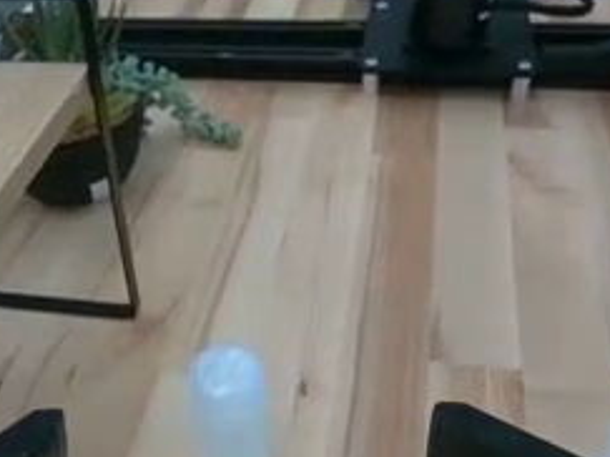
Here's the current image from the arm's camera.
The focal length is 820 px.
Seen from the camera, which is farther off, the spot at <485, 445> or the spot at <312, 222>?
[A] the spot at <485, 445> [B] the spot at <312, 222>
-> B
At what distance from the camera does the spot at <528, 380> appear?
[A] 19.6 centimetres [B] 41.4 centimetres
-> B
Which one's further back, the spot at <237, 187> or the spot at <350, 418>?
[A] the spot at <237, 187> [B] the spot at <350, 418>
-> A
Next: the spot at <26, 209> or the spot at <405, 433>, which is closer to the camera?
[A] the spot at <405, 433> [B] the spot at <26, 209>
-> A
Kindly provide the distance between the spot at <350, 418> and the spot at <312, 222>.
[A] 16.0 centimetres [B] 4.9 centimetres [C] 2.7 centimetres [D] 8.9 centimetres
-> A
Give the 3D distance separating the spot at <26, 209> and the spot at <485, 445>.
[A] 48.4 centimetres [B] 12.0 centimetres [C] 24.1 centimetres
-> A
The spot at <405, 433> and the spot at <237, 187>: distance?
[A] 22.7 centimetres [B] 43.8 centimetres [C] 6.1 centimetres [D] 11.7 centimetres
-> A
